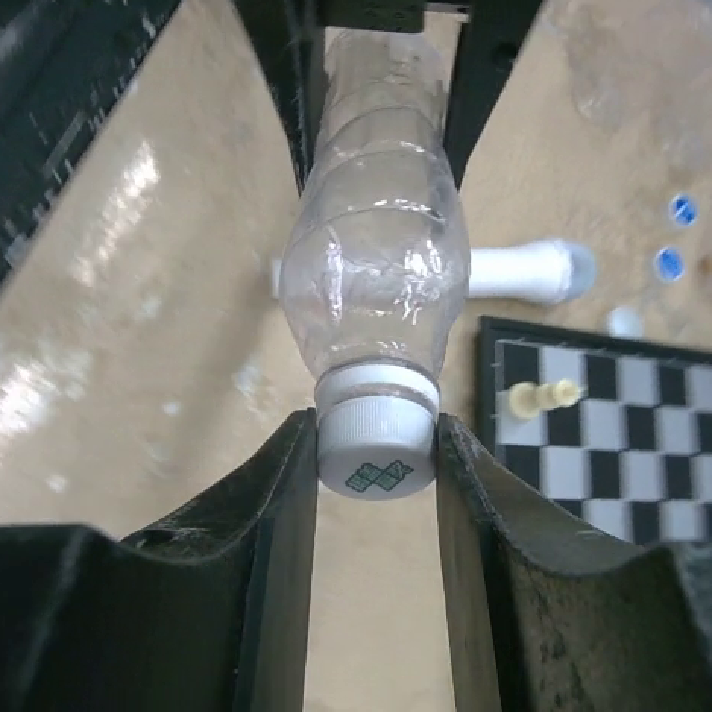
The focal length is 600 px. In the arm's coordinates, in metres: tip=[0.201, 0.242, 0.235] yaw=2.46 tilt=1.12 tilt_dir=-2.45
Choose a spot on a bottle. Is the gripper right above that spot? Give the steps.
Bottle: pixel (377, 255)
Where the gripper would land: (378, 428)
Error right in the image: about -0.002 m
Error up in the image: about 0.044 m
Image right, in the arm's axes = (cos(yaw), sin(yaw)) = (cos(2.46), sin(2.46)) = (-0.777, 0.630)
Image up, in the arm's axes = (-sin(yaw), cos(yaw)) = (-0.630, -0.777)
Move = error right * image right + error up * image up = -0.002 * (-0.777, 0.630) + 0.044 * (-0.630, -0.777) = (-0.026, -0.035) m
Goal = tip + move = (0.201, 0.242) + (-0.026, -0.035) = (0.175, 0.207) m
Length of the move = sqrt((-0.026)^2 + (-0.035)^2) = 0.044 m
Lined up (within 0.02 m)? 0.044 >= 0.02, so no
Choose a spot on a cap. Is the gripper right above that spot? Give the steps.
Cap: pixel (374, 437)
Where the gripper would land: (378, 428)
Error right in the image: about -0.006 m
Error up in the image: about -0.004 m
Image right, in the arm's axes = (cos(yaw), sin(yaw)) = (cos(2.46), sin(2.46)) = (-0.777, 0.630)
Image up, in the arm's axes = (-sin(yaw), cos(yaw)) = (-0.630, -0.777)
Move = error right * image right + error up * image up = -0.006 * (-0.777, 0.630) + (-0.004) * (-0.630, -0.777) = (0.007, -0.001) m
Goal = tip + move = (0.201, 0.242) + (0.007, -0.001) = (0.208, 0.241) m
Length of the move = sqrt(0.007^2 + (-0.001)^2) = 0.007 m
Lined up (within 0.02 m)? 0.007 < 0.02, so yes
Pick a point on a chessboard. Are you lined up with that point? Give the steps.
Chessboard: pixel (670, 450)
Where the gripper would land: (378, 428)
Error right in the image: about 0.319 m
Error up in the image: about 0.012 m (measured in the arm's xy plane; from this camera angle, the point appears below the landing spot)
Image right, in the arm's axes = (cos(yaw), sin(yaw)) = (cos(2.46), sin(2.46)) = (-0.777, 0.630)
Image up, in the arm's axes = (-sin(yaw), cos(yaw)) = (-0.630, -0.777)
Move = error right * image right + error up * image up = 0.319 * (-0.777, 0.630) + 0.012 * (-0.630, -0.777) = (-0.255, 0.192) m
Goal = tip + move = (0.201, 0.242) + (-0.255, 0.192) = (-0.054, 0.434) m
Length of the move = sqrt((-0.255)^2 + 0.192^2) = 0.319 m
Lined up (within 0.02 m)? 0.319 >= 0.02, so no
